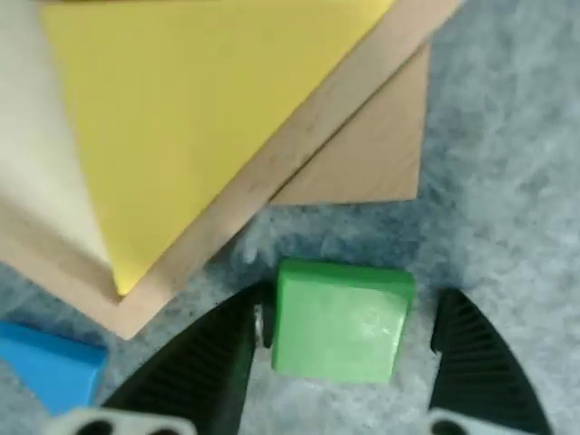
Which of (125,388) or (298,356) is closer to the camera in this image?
(125,388)

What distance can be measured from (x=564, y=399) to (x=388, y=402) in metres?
0.057

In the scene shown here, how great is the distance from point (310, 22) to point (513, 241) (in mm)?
76

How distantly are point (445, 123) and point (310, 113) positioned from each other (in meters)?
0.033

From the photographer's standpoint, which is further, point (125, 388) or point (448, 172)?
point (448, 172)

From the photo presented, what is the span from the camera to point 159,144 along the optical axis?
92 millimetres

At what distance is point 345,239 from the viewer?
0.111 meters

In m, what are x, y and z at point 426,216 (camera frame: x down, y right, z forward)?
(0.000, 0.033, 0.107)

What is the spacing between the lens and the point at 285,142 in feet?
0.297

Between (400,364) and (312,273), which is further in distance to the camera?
(400,364)

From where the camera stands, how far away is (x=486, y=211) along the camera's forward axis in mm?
106

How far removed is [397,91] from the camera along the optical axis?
86 millimetres

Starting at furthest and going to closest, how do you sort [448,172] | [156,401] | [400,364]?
[400,364] > [448,172] > [156,401]

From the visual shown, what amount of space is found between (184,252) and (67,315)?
2.00 inches

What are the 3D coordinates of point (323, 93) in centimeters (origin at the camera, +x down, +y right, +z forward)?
(-2.6, 0.5, 8.6)

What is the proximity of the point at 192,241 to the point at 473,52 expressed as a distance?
79 millimetres

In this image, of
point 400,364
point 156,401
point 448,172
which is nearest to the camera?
point 156,401

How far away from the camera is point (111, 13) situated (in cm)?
8.1

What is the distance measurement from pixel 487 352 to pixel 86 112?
0.103 metres

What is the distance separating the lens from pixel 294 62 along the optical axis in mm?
84

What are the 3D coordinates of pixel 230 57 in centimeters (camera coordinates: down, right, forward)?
(-3.3, -1.4, 8.4)

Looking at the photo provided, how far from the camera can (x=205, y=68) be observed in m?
0.085

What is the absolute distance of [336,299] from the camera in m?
0.108
